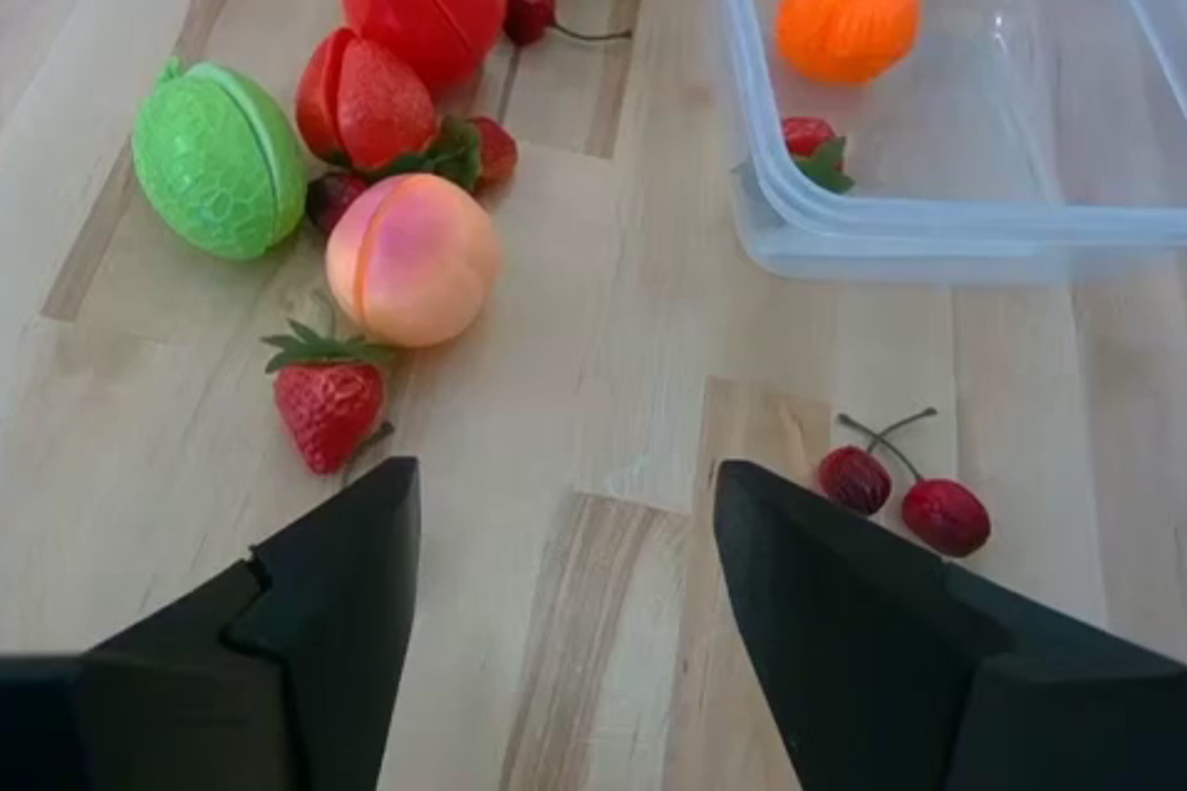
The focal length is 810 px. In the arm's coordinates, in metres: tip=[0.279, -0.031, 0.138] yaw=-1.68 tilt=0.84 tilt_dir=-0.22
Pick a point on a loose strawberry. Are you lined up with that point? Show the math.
Loose strawberry: at (330, 402)
Going straight down, the gripper lands at: (480, 643)
Gap right in the picture ≈ -0.046 m
Gap up in the picture ≈ 0.061 m
Picture right, in the arm's axes = (cos(yaw), sin(yaw)) = (cos(-1.68), sin(-1.68)) = (-0.109, -0.994)
Picture up, in the arm's axes = (-sin(yaw), cos(yaw)) = (0.994, -0.109)
Move = gap right × picture right + gap up × picture up = -0.046 × (-0.109, -0.994) + 0.061 × (0.994, -0.109) = (0.066, 0.039) m
New position = tip + move = (0.279, -0.031) + (0.066, 0.039) = (0.345, 0.008) m
Distance to move = √(0.066² + 0.039²) = 0.077 m
Lined up (within 0.02 m)? 0.077 ≥ 0.02, so no
